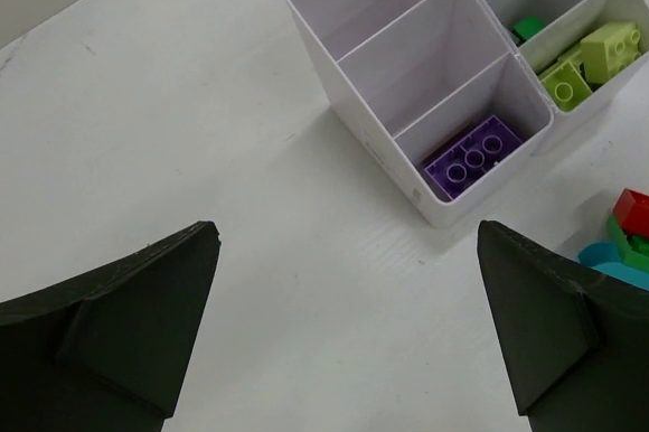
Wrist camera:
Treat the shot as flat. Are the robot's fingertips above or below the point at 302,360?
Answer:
Above
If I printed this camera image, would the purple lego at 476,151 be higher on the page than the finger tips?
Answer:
Yep
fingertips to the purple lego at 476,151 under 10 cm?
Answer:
Nope
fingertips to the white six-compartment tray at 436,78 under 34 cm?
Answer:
Yep
